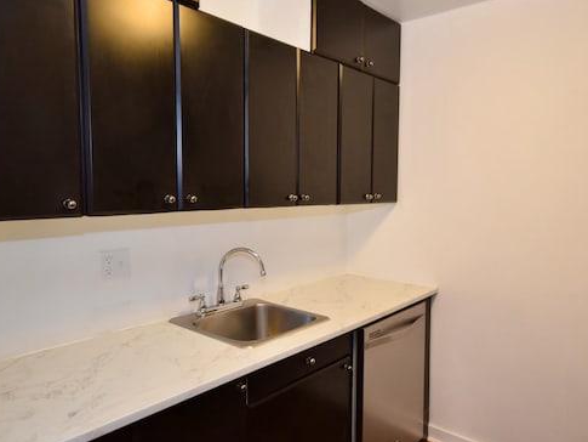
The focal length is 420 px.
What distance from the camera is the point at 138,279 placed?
5.91 feet

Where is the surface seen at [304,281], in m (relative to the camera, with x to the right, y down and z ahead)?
(0.07, 0.36, 2.57)

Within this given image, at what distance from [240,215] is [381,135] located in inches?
36.3

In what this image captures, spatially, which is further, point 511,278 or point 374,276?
point 374,276

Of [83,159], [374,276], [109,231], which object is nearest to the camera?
[83,159]

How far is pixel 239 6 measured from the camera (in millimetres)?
2079

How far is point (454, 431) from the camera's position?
7.83 ft

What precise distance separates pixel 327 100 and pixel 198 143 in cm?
78

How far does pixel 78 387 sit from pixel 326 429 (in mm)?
1004

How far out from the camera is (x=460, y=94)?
227 centimetres

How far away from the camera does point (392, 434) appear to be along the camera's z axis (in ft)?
7.04

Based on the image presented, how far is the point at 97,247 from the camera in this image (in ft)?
5.48

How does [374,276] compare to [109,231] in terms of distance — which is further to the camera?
[374,276]

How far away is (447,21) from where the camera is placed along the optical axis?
229cm

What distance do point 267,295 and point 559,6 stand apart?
2.02 meters

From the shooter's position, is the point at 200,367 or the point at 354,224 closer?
the point at 200,367

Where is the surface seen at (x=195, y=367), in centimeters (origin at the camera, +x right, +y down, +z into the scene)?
(-32, 48, 141)

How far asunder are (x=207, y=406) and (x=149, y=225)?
2.68 feet

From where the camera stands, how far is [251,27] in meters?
2.16

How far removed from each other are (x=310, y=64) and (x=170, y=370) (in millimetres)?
1406

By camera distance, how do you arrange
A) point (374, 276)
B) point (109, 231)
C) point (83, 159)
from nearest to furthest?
point (83, 159)
point (109, 231)
point (374, 276)

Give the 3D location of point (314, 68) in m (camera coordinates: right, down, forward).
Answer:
(0.10, -0.71, 1.97)

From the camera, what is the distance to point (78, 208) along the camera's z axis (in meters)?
1.26
